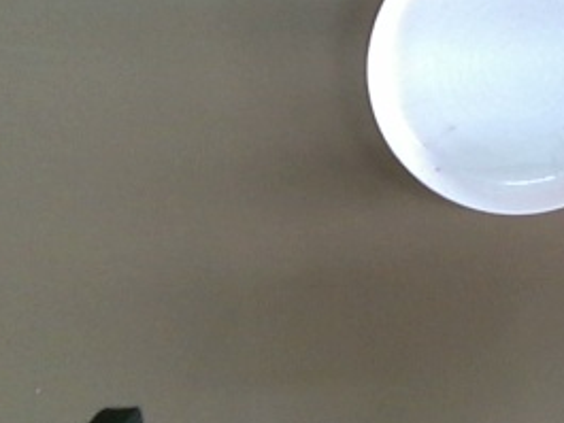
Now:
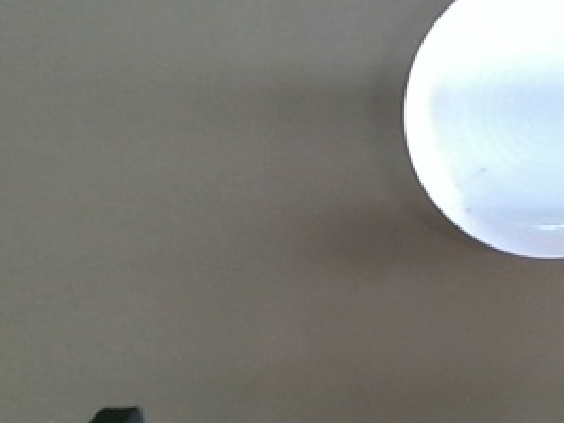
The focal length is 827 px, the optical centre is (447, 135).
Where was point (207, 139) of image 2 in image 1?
[169, 108]
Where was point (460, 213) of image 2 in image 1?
[429, 173]
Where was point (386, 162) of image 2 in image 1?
[352, 124]
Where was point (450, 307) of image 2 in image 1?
[424, 264]
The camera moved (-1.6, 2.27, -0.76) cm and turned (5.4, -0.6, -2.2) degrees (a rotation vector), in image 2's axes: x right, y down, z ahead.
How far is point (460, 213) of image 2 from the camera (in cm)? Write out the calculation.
In image 1: (429, 173)
Lens distortion: small
Without the rotation = (429, 173) rotated by (-5.4, 0.6, 2.2) degrees = (435, 251)
Shift in y = 251 - 213 = 38 px
Pixels from centre = 251 - 135 = 116 px
Depth = (focal length * move down - pixels from centre * move ahead) / shift = (827 * 2.27 - 116 * (-0.76)) / 38 = (1877.29 - (-88.16)) / 38 = 1965.45 / 38 = 51.7 cm
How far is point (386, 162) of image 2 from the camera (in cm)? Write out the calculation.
In image 1: (352, 124)
Lens distortion: small
Without the rotation = (352, 124) rotated by (-5.4, 0.6, 2.2) degrees = (359, 199)
Shift in y = 199 - 162 = 37 px
Pixels from centre = 199 - 135 = 64 px
Depth = (focal length * move down - pixels from centre * move ahead) / shift = (827 * 2.27 - 64 * (-0.76)) / 37 = (1877.29 - (-48.64)) / 37 = 1925.93 / 37 = 52.1 cm
